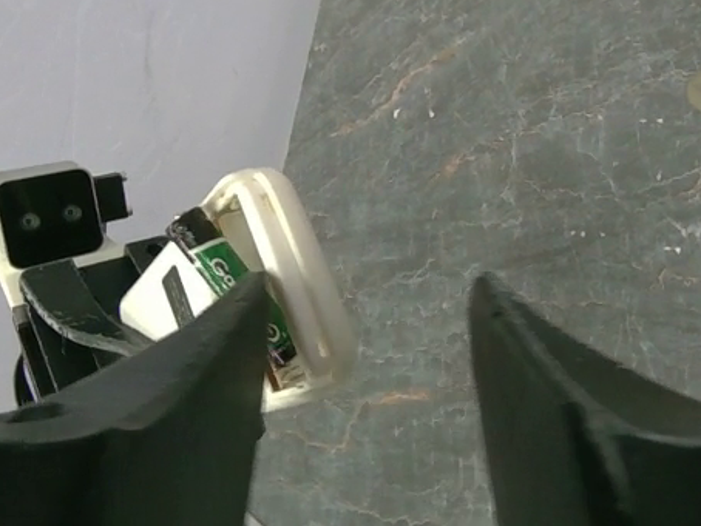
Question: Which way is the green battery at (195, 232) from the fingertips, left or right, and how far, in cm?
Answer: 4.1 centimeters left.

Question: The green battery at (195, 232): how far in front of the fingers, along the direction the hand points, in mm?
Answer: 14 millimeters.

